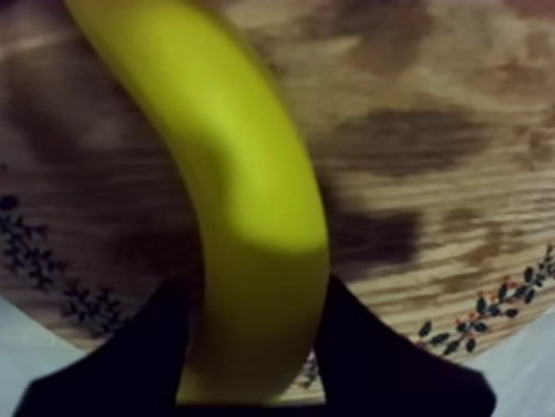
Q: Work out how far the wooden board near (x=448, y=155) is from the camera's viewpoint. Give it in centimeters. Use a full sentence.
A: The camera is separated from the wooden board near (x=448, y=155) by 14.2 centimeters.
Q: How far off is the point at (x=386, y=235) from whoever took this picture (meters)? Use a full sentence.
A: In this image, the depth of the point at (x=386, y=235) is roughly 0.149 meters.
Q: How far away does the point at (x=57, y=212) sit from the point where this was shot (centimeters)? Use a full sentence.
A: Looking through the camera, the point at (x=57, y=212) is about 12.7 centimeters away.
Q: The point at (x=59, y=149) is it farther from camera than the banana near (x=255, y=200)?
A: Yes
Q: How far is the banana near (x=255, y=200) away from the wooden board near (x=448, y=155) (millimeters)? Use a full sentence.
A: The distance separating the banana near (x=255, y=200) and the wooden board near (x=448, y=155) is roughly 81 millimeters.
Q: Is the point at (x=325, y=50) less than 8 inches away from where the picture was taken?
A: Yes
